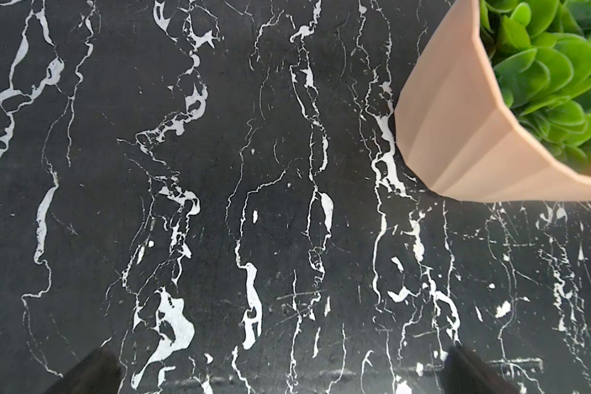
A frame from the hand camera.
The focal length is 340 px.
* **left or right from the fingertips to the green plant at pixel 557,29:** right
* **fingertip offset to the plant pot at pixel 467,147 (m):** 0.095 right, then 0.021 up, then 0.100 forward
* **the green plant at pixel 557,29 vert. offset from the gripper axis, wrist cam (m):** 0.074 up
